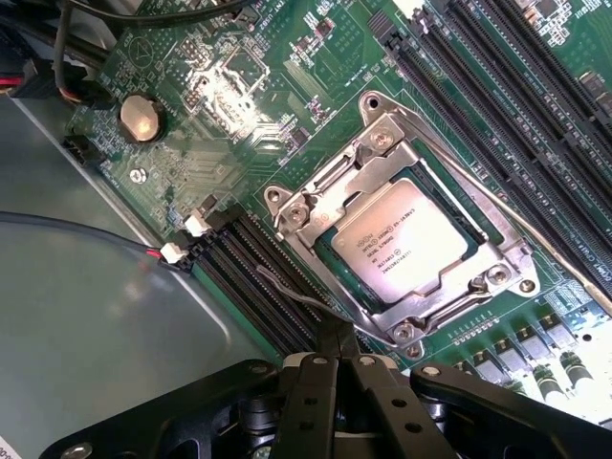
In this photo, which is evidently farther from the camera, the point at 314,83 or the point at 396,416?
the point at 314,83

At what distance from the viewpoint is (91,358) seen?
134 millimetres

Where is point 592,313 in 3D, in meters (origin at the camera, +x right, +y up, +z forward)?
(0.114, -0.031, 0.147)

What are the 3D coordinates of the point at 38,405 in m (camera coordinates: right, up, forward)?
(-0.081, -0.053, 0.114)

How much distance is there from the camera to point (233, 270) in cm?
18.1

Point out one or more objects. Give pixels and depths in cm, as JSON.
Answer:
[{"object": "retention lever", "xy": [302, 298], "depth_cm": 17.8}]

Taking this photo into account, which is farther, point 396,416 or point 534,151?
point 534,151

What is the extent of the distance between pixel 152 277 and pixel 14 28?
0.136m

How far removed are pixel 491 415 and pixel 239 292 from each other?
0.415 feet

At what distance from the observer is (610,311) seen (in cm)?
14.2

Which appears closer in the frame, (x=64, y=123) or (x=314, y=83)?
(x=314, y=83)

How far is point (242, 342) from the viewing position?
193mm

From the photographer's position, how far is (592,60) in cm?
12.3

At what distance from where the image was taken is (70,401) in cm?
12.1

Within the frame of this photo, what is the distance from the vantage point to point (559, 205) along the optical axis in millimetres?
134

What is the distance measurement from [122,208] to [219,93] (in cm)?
7.9

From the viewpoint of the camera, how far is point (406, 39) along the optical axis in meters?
0.125

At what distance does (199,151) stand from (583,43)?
0.493 feet
